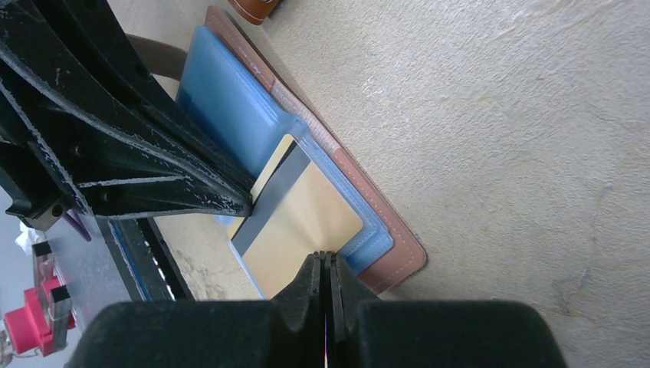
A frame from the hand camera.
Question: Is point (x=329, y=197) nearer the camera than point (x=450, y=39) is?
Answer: No

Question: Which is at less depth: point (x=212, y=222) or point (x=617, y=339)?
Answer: Point (x=617, y=339), I think.

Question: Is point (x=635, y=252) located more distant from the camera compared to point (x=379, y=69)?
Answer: No

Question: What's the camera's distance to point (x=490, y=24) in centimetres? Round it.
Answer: I'd estimate 10 cm.

